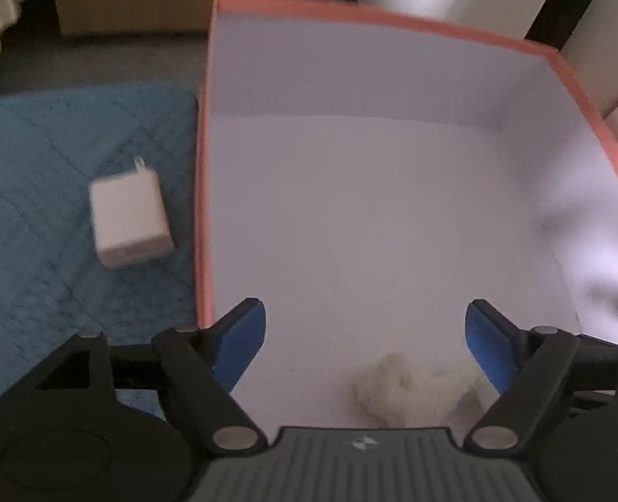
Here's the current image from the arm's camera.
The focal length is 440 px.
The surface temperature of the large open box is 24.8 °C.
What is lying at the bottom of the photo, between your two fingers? A fluffy, pale off-white object
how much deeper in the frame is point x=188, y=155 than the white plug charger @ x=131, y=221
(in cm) Around 6.0 cm
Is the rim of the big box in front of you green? No, the box's rim is a reddish-orange colour.
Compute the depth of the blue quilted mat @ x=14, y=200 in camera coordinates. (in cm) Around 28.2 cm
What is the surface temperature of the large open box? 24.8 °C
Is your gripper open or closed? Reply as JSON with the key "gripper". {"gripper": "open"}
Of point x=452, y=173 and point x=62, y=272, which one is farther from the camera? Point x=452, y=173
